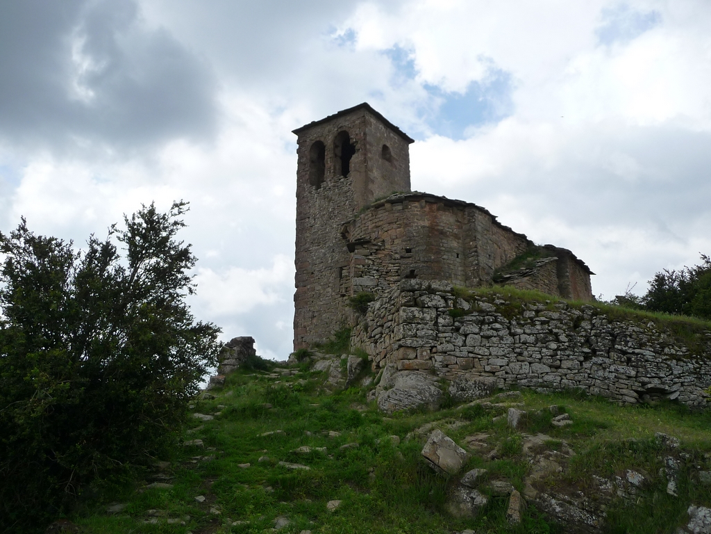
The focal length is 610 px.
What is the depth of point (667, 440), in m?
7.04
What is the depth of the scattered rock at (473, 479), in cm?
707.0
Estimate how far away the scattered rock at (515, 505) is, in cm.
655.5
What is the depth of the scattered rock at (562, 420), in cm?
820.3
